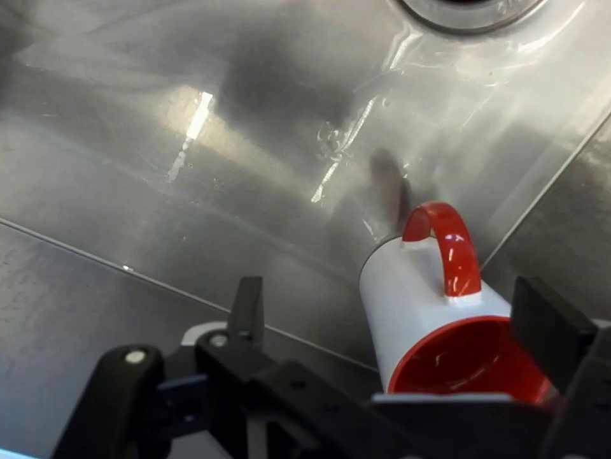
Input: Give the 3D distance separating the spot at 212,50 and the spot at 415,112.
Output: 127 millimeters
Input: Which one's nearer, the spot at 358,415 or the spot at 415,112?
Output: the spot at 358,415
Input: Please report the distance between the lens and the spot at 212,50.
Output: 264 millimeters
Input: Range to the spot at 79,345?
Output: 247 millimeters
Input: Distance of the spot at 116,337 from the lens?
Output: 265 millimeters
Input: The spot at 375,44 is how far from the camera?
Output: 272 millimeters
